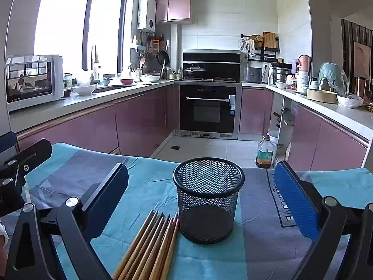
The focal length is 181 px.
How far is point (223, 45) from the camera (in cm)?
277.6
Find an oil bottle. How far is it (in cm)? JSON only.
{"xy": [264, 151], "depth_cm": 170.4}
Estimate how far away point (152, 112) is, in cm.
183.4
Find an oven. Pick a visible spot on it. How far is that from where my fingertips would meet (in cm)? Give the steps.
Where the fingertips would meet: at (202, 163), depth ≈ 12.9 cm
Oven: at (209, 108), depth ≈ 247.0 cm
Ahead = object depth − fingertip depth = 247.0 − 12.9 = 234.1 cm
Right of the fingertips ≈ 11.9 cm
Down from the fingertips ≈ -12.4 cm
Straight-line distance = √(ahead² + right² + down²) = √(234.1² + 11.9² + (-12.4)²) = 234.7 cm
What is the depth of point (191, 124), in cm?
256.7
